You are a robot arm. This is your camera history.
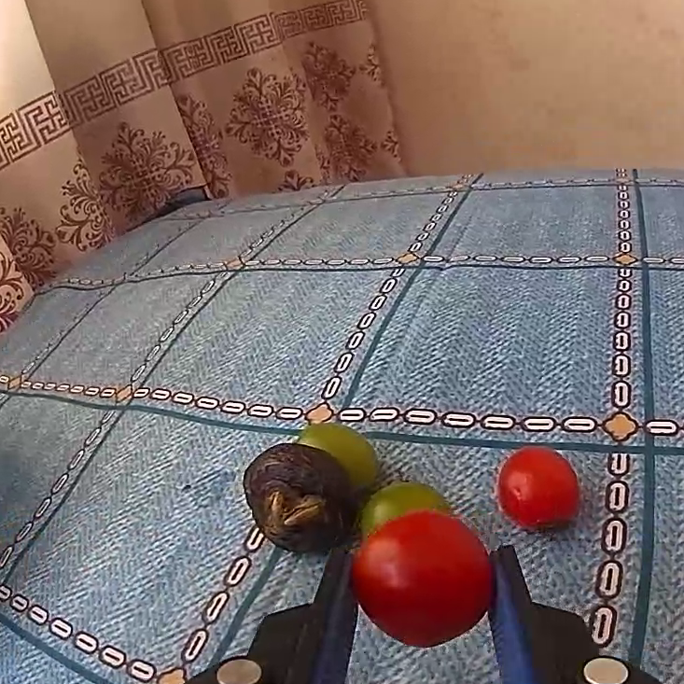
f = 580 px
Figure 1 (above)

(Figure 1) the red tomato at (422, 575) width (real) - 2.8 centimeters
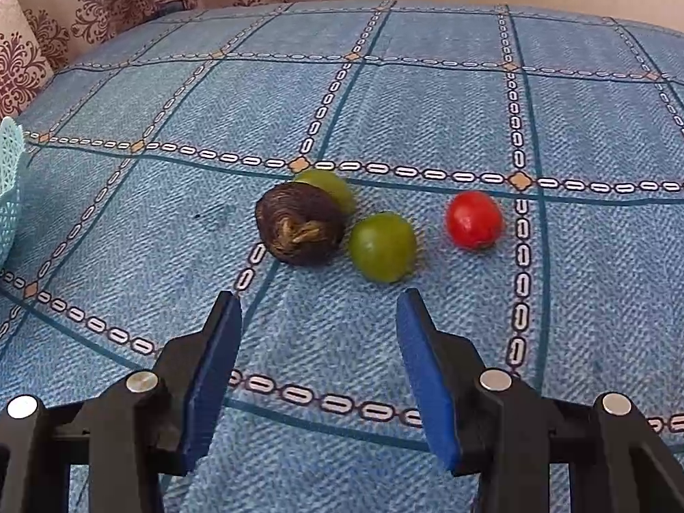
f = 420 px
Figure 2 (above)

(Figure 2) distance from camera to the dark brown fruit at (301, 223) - 17.8 centimeters
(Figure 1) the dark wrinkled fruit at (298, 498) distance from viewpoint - 17.8 centimeters
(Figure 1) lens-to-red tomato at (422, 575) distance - 10.8 centimeters
